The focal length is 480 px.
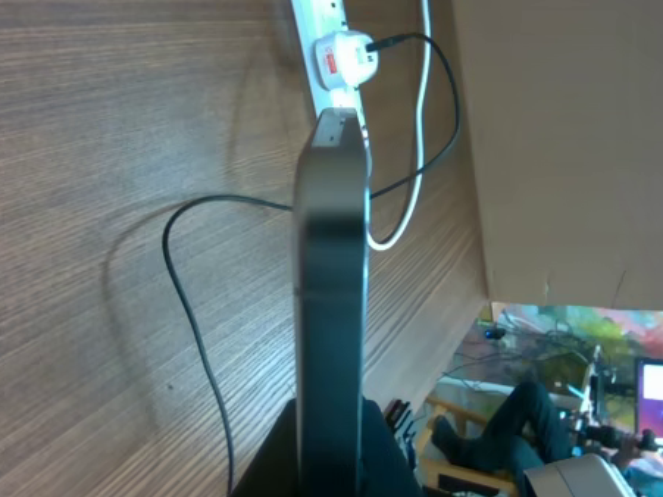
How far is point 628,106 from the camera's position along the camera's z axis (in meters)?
0.695

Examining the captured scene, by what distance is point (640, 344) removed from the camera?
2233mm

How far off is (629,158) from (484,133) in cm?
22.6

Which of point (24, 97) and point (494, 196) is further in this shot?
point (494, 196)

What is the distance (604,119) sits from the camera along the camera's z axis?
718mm

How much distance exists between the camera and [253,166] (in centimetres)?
42.2

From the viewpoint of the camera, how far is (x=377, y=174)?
59.2 cm

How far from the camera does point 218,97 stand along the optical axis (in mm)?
390

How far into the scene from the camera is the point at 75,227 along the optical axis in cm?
30.0

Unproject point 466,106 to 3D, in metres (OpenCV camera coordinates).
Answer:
(0.233, -0.245, 0.823)

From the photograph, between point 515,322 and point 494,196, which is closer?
point 494,196

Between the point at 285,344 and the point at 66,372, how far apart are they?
0.205 metres

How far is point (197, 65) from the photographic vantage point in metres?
0.374

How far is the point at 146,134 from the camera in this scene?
1.114 ft

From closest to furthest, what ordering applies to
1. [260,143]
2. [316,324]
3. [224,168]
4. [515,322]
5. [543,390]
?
[316,324]
[224,168]
[260,143]
[543,390]
[515,322]

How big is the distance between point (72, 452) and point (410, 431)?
0.462 meters

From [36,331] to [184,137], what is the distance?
0.557 feet

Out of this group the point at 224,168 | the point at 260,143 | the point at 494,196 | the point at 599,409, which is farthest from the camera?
the point at 599,409

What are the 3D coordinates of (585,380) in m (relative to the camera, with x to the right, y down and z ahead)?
(1.093, 0.566, 2.023)

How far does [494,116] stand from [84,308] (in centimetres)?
71.2

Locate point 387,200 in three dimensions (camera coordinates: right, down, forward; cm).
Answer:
(7.2, -6.1, 61.4)

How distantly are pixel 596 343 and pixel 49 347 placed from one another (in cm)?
254.1

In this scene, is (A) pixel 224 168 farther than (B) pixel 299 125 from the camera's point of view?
No
